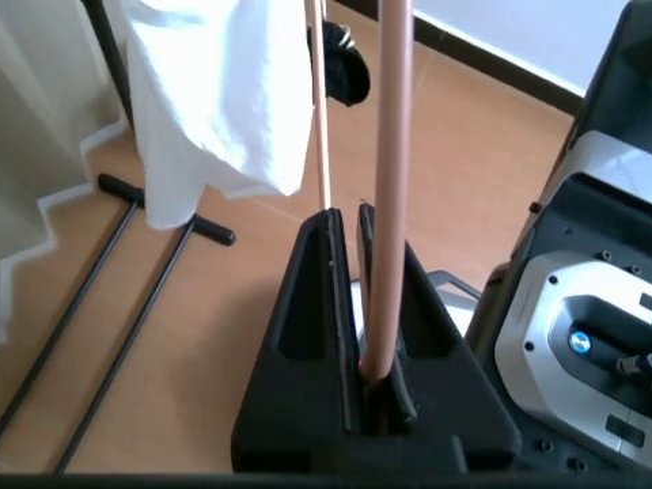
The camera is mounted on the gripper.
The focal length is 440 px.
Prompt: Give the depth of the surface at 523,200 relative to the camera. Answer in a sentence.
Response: It's about 146.3 centimeters away.

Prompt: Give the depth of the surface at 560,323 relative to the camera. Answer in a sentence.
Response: It's about 34.6 centimeters away.

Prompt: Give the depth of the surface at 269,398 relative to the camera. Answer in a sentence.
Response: It's about 7.7 centimeters away.

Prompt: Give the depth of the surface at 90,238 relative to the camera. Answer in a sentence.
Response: It's about 117.8 centimeters away.

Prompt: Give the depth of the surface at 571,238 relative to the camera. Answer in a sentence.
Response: It's about 39.2 centimeters away.

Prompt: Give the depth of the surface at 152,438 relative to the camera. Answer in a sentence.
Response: It's about 106.1 centimeters away.

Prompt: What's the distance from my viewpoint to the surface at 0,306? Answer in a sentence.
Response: The surface at 0,306 sits about 104.3 centimeters away.

